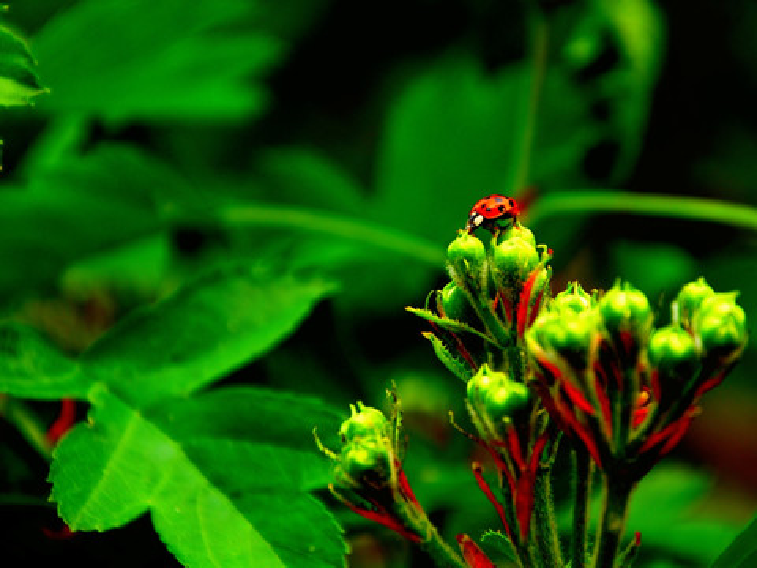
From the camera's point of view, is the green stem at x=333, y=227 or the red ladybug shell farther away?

green stem

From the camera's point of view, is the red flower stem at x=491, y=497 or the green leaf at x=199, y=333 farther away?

green leaf

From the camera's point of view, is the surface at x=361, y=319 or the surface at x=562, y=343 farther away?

surface at x=361, y=319

